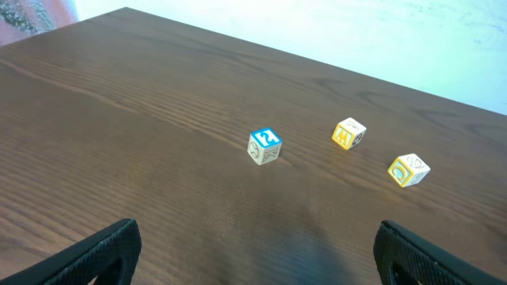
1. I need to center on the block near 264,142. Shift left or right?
right
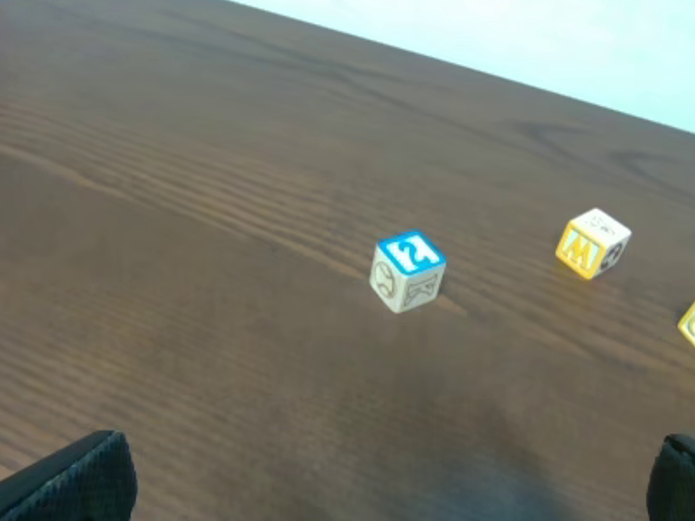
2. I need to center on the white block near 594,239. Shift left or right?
right
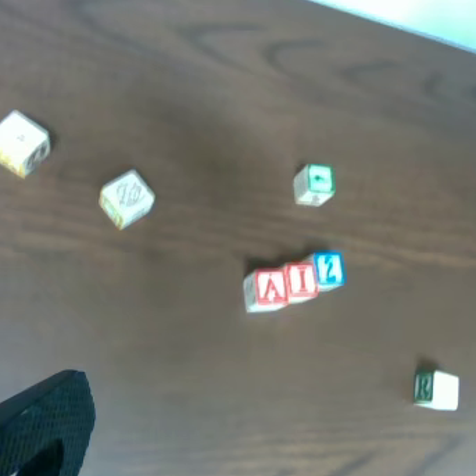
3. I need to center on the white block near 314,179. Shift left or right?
right
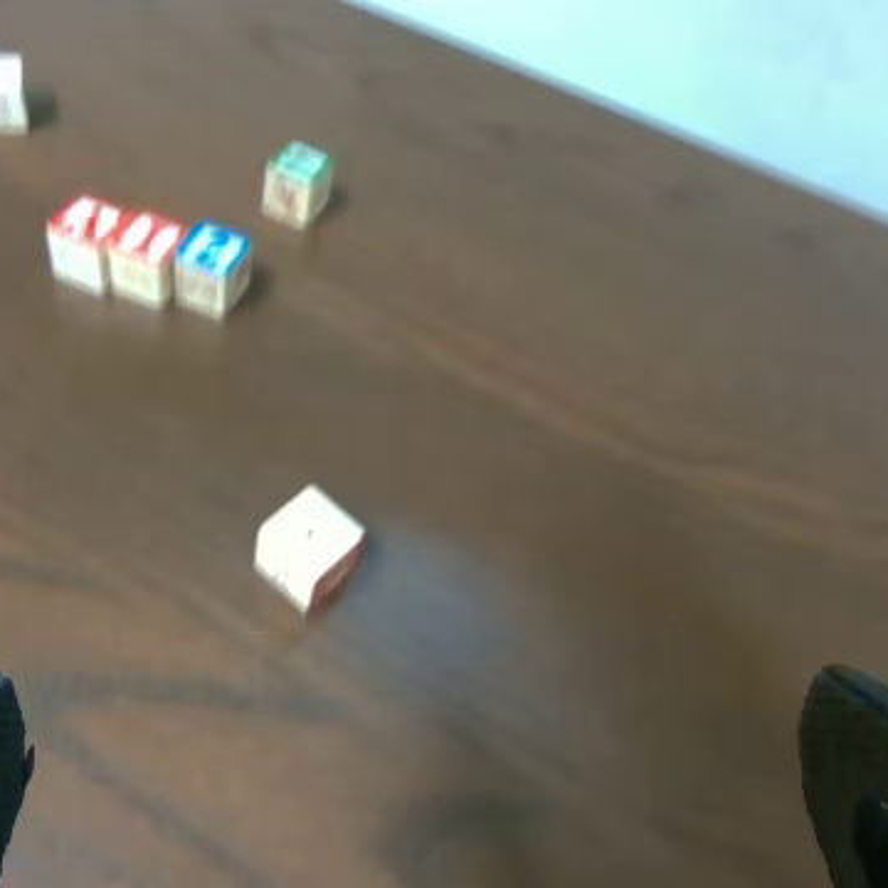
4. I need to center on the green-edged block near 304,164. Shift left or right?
left
